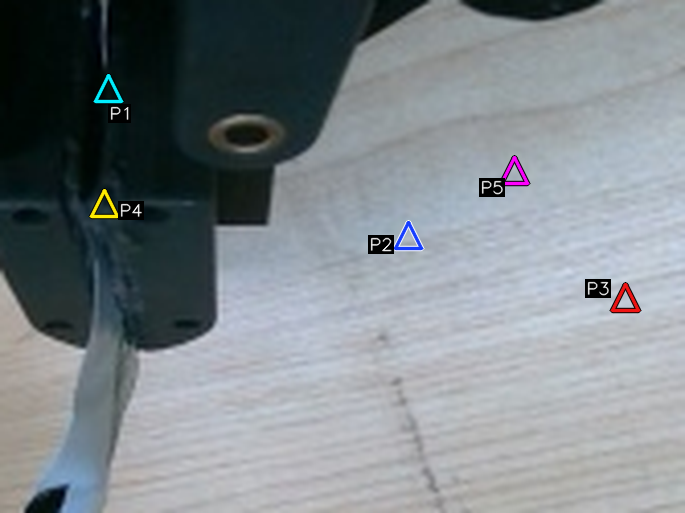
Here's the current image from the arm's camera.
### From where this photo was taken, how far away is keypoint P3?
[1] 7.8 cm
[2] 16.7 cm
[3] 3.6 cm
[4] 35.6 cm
2

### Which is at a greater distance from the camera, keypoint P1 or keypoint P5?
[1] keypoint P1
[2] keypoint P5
2

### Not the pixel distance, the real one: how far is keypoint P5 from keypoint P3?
3.1 cm

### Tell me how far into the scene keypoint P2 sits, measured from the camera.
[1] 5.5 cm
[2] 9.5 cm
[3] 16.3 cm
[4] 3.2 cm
3

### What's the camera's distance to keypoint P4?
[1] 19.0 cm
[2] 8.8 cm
2

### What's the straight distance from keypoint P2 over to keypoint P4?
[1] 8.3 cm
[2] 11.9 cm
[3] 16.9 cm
1

